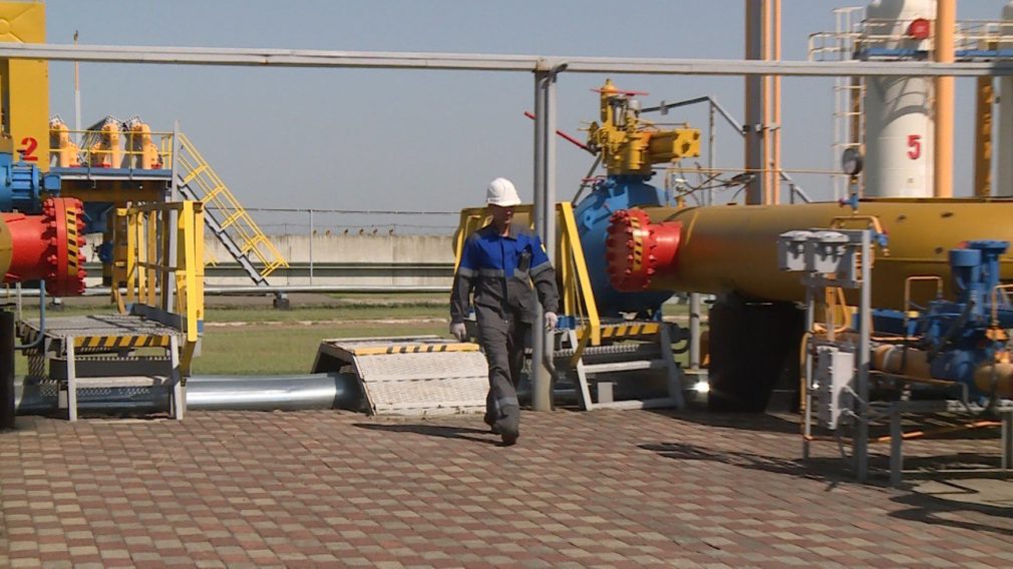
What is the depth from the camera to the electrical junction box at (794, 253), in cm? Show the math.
Opposite edges: (794, 230), (794, 272)
True span across the line of sight: about 26.6 cm
Span in the image = 272 - 230 = 42 px
Focal length: about 1400 px
Distance from the camera = focal length * true span / span in the image = 1400 * 26.6 / 42 = 886.7 cm
